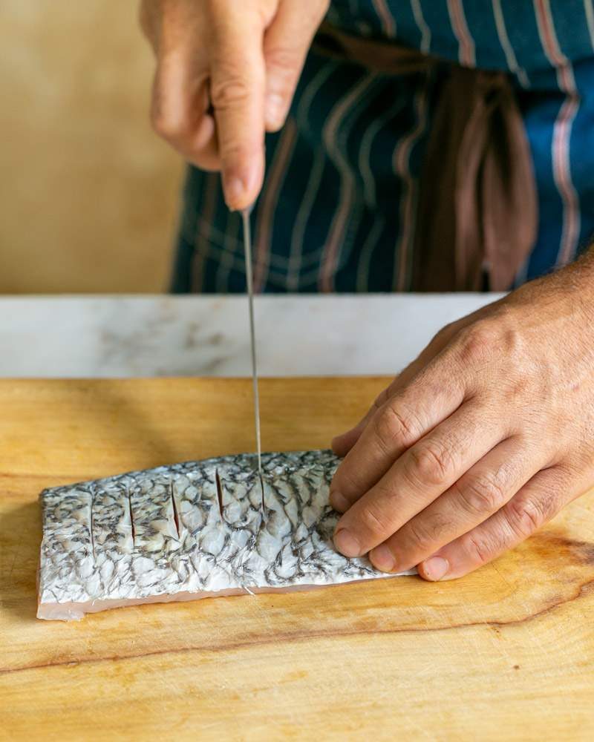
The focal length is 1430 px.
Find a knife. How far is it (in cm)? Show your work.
Location: (252, 337)
Edges: (246, 208), (263, 513)
Apparent size = sqrt((263 - 246)^2 + (513 - 208)^2) = 305 px
True size: about 14.0 cm
Depth = focal length * true size / apparent size = 1430 * 14.0 / 305 = 65.6 cm
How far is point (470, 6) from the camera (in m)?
0.748
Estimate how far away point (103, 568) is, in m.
0.610
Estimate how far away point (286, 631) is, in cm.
60.4
